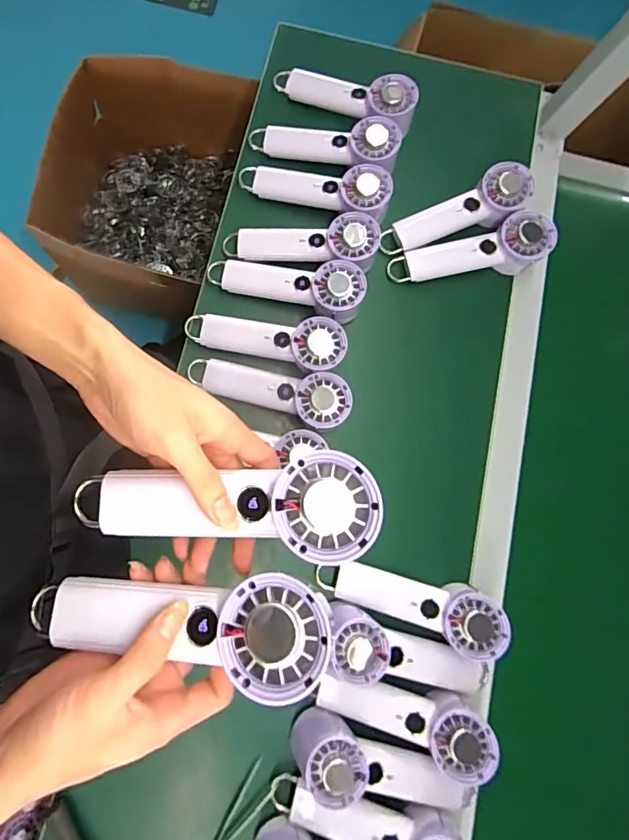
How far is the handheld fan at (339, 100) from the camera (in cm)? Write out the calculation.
Endpoints: (277, 73), (413, 113)
True size ≈ 19.7 cm
Size in pixels = √((413 − 277)² + (113 − 73)²) = 142 px
Focal length ≈ 500 px
Depth = focal length × true size ÷ size in pixels = 500 × 19.7 ÷ 142 = 69.4 cm
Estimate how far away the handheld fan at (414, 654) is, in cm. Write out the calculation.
Endpoints: (331, 625), (480, 688)
True size ≈ 17.6 cm
Size in pixels = √((480 − 331)² + (688 − 625)²) = 162 px
Depth = focal length × true size ÷ size in pixels = 500 × 17.6 ÷ 162 = 54.3 cm
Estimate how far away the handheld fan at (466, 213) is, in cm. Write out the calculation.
Endpoints: (387, 255), (531, 172)
True size ≈ 21.4 cm
Size in pixels = √((531 − 387)² + (255 − 172)²) = 166 px
Depth = focal length × true size ÷ size in pixels = 500 × 21.4 ÷ 166 = 64.5 cm
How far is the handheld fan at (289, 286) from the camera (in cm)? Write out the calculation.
Endpoints: (212, 263), (362, 301)
True size ≈ 19.7 cm
Size in pixels = √((362 − 212)² + (301 − 263)²) = 155 px
Depth = focal length × true size ÷ size in pixels = 500 × 19.7 ÷ 155 = 63.5 cm
